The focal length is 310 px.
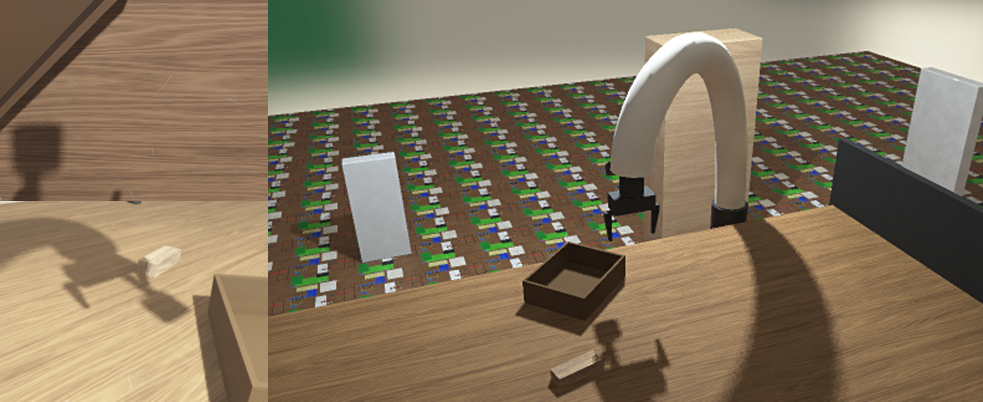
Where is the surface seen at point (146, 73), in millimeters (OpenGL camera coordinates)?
(10, 21, -243)

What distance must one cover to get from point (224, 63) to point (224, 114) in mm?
48

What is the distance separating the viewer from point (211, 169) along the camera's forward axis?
0.295 metres

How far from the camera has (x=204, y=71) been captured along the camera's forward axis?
24.4cm

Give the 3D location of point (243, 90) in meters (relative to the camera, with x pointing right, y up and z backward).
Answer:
(0.088, 0.008, -0.253)

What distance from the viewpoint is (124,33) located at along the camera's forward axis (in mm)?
227

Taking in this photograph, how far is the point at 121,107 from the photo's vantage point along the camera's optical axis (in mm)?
258

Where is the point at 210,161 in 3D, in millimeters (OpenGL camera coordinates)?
(73, -58, -290)

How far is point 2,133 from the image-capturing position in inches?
10.63

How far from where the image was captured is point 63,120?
26.4cm

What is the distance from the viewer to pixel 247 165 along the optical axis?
0.293 metres

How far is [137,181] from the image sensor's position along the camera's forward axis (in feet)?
0.991

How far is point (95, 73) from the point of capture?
24.2cm
